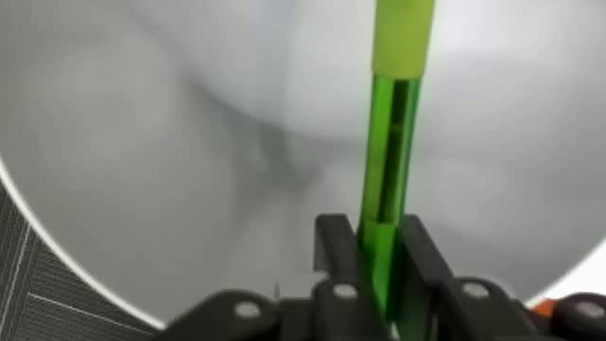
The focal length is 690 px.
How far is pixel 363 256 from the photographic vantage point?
0.532 ft

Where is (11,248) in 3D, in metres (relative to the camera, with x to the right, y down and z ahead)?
(-0.490, 0.132, 1.129)

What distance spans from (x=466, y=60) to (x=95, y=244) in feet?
0.411

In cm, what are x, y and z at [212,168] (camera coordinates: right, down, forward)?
(-2.9, -0.1, 21.8)

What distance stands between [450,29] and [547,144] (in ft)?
0.148

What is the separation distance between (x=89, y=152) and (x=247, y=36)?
0.063 meters

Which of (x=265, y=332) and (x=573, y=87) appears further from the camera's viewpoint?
(x=573, y=87)

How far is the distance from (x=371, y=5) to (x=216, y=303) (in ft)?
0.411

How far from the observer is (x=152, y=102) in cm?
20.6

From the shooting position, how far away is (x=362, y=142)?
23.3cm

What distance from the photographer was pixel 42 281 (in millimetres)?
1160

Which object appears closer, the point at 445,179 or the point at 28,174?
the point at 28,174

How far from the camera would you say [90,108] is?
187 mm

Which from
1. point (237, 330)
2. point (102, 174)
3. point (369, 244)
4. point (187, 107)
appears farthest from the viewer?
point (187, 107)

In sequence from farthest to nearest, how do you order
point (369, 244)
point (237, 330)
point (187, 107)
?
point (187, 107) > point (369, 244) > point (237, 330)

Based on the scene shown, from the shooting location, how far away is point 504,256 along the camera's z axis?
202 mm

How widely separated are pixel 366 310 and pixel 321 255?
0.033m

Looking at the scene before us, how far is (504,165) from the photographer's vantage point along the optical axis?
21.4 cm

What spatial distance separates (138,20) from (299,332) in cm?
11.4

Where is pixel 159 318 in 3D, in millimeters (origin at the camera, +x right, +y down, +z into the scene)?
(-38, 39, 179)

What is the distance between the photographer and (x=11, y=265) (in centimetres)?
114.4

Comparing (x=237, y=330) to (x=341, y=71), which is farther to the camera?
(x=341, y=71)

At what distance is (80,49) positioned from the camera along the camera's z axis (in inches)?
7.16
